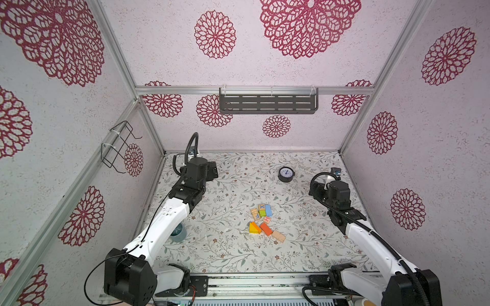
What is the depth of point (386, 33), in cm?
78.3
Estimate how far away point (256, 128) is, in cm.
115.5
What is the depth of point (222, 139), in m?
1.217
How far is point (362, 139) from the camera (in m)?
1.088
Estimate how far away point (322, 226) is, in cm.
91.8
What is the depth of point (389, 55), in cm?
83.6
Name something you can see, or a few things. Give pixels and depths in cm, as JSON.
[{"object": "red-orange wood block", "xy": [264, 227], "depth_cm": 91.4}, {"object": "black round pressure gauge", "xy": [285, 174], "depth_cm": 108.6}, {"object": "blue wood block", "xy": [269, 212], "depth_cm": 95.5}, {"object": "natural wood rectangular block", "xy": [277, 234], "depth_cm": 88.6}, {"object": "yellow orange triangle block", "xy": [253, 229], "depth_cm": 88.5}]
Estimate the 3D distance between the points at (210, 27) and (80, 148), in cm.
66.6
